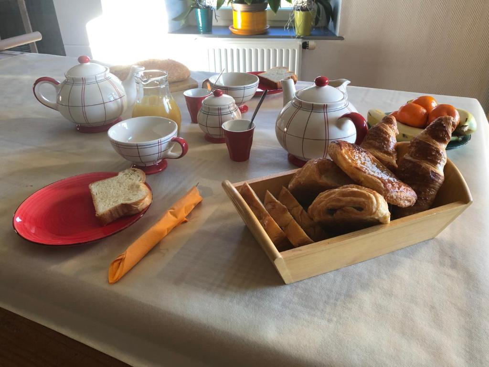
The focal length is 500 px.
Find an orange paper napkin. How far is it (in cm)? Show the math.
Pixel: (154, 235)
Endpoints: (108, 279), (197, 192)
Apparent span = sqrt((197 - 108)^2 + (279 - 192)^2) = 124 px
Physical span ≈ 17.5 cm
Distance from the camera = focal length * physical span / apparent span = 500 * 17.5 / 124 = 70.6 cm
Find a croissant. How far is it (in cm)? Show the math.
Pixel: (426, 164)
Endpoints: (408, 215), (443, 116)
Apparent span = sqrt((443 - 408)^2 + (215 - 116)^2) = 105 px
Physical span ≈ 14.6 cm
Distance from the camera = focal length * physical span / apparent span = 500 * 14.6 / 105 = 69.5 cm
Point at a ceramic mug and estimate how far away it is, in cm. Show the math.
Pixel: (147, 141)
Endpoints: (107, 134), (187, 148)
Apparent span = sqrt((187 - 107)^2 + (148 - 134)^2) = 81 px
Physical span ≈ 14.6 cm
Distance from the camera = focal length * physical span / apparent span = 500 * 14.6 / 81 = 90.1 cm
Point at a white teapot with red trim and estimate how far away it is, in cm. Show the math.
Pixel: (90, 95)
Endpoints: (34, 95), (135, 96)
Apparent span = sqrt((135 - 34)^2 + (96 - 95)^2) = 101 px
Physical span ≈ 20.6 cm
Distance from the camera = focal length * physical span / apparent span = 500 * 20.6 / 101 = 102.0 cm
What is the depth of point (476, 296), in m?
0.632
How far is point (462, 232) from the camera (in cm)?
73.3
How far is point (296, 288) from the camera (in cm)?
64.5
